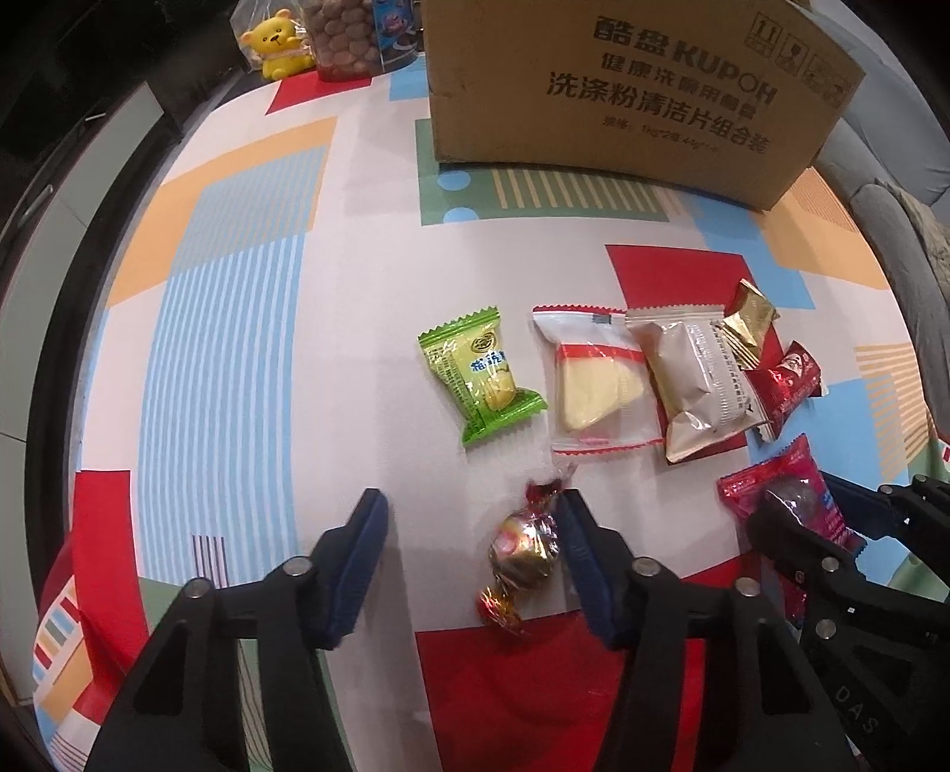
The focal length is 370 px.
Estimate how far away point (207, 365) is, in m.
0.14
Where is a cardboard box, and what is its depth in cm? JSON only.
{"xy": [549, 103], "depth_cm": 12.1}
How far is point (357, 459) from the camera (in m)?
0.13
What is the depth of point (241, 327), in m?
0.14
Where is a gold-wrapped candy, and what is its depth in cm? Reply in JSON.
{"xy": [747, 322], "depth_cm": 13.2}
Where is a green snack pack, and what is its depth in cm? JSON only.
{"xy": [463, 352], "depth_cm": 12.5}
